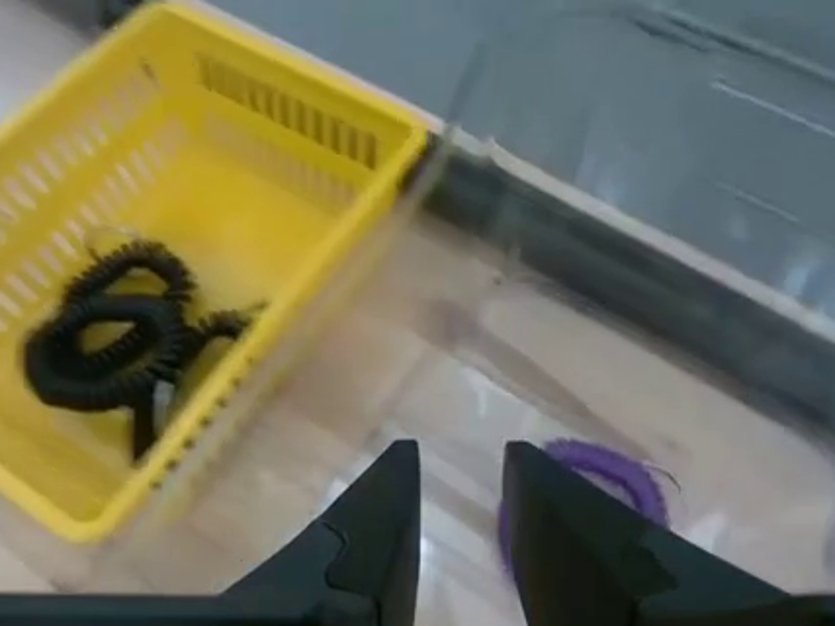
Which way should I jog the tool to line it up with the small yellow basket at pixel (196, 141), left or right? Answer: My answer: left.
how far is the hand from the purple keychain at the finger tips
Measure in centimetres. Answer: approx 10.7 cm
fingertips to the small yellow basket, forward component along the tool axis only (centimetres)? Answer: Something like 16.9 cm.
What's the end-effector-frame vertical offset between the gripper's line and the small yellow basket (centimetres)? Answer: Jog 4.7 cm up.
